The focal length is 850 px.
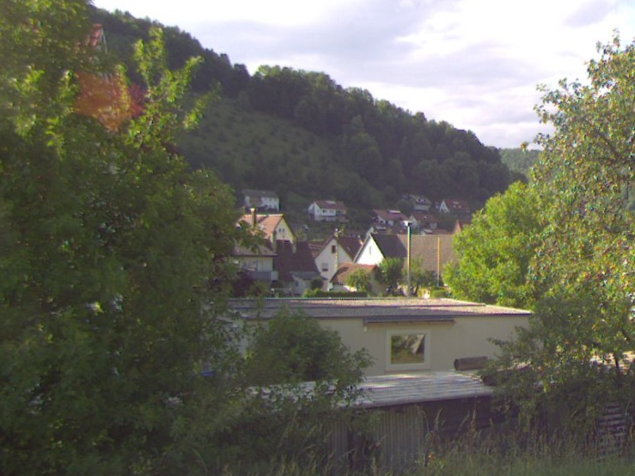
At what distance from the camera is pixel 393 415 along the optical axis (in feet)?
28.9

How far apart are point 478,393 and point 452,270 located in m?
34.4

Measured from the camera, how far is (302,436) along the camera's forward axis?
793cm

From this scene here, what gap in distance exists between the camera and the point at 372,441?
28.3ft

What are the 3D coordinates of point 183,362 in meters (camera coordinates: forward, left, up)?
(6.93, 1.00, -0.94)

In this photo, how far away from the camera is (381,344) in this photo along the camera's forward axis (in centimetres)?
1860

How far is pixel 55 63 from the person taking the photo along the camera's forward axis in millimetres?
6839

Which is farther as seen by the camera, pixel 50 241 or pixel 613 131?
pixel 613 131

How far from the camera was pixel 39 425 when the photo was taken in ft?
20.2

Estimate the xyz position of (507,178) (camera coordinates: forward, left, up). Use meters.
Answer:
(44.89, -10.19, 3.15)

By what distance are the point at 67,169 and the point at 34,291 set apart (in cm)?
92

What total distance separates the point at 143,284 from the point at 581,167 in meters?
7.45

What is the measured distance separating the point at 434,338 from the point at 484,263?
26.0 meters

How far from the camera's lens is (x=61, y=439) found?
6065mm

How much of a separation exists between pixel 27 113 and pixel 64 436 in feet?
7.74

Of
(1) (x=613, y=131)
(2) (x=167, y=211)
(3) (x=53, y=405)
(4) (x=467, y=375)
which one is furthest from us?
(1) (x=613, y=131)

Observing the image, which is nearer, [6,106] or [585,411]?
[6,106]

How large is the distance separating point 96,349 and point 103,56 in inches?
80.6

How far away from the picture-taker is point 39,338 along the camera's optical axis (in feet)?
22.6

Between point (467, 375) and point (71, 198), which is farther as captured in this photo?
point (467, 375)

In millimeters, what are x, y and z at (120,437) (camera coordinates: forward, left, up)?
(6342, 1340, -1363)

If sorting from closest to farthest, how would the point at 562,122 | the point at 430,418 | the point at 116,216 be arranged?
1. the point at 116,216
2. the point at 430,418
3. the point at 562,122

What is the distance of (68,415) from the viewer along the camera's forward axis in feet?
20.1
